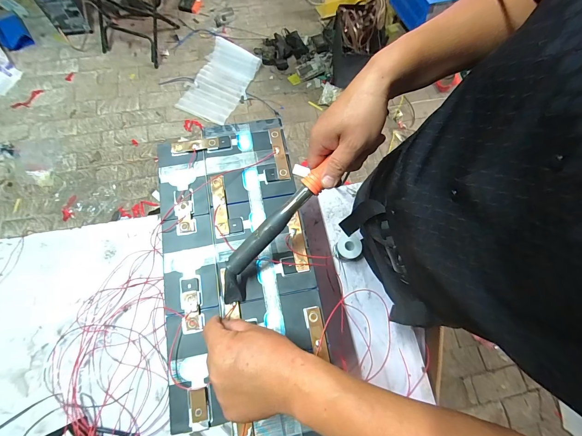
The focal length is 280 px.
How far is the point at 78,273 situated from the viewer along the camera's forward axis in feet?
2.022

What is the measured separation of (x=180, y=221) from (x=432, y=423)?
404 mm

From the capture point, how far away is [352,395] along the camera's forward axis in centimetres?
26.7

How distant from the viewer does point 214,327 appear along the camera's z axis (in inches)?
13.03

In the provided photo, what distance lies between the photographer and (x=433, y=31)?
30.9 centimetres

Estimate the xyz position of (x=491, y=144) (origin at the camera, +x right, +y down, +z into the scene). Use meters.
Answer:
(0.170, -0.062, 0.238)

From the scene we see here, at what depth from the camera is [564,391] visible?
0.694 feet

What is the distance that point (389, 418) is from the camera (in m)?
0.254

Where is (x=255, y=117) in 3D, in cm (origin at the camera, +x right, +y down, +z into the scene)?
(-21.3, -59.7, 167.0)

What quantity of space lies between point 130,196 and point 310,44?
1.404 meters

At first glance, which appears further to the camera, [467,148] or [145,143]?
[145,143]

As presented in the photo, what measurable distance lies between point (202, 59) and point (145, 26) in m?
0.613

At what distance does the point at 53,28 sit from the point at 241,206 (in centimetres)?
225.6

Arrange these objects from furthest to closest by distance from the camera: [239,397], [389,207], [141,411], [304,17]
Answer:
[304,17], [141,411], [389,207], [239,397]

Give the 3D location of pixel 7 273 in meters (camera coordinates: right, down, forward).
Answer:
(-0.610, 0.120, 0.603)

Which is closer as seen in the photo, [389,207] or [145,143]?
[389,207]

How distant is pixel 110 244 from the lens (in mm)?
636

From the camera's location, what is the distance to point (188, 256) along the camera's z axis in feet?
1.434

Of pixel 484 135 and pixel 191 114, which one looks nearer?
pixel 484 135

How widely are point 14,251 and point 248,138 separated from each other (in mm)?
584

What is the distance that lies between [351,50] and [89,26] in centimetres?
165.4

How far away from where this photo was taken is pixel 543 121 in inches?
7.86

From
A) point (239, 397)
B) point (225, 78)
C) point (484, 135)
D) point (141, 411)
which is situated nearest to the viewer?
point (484, 135)
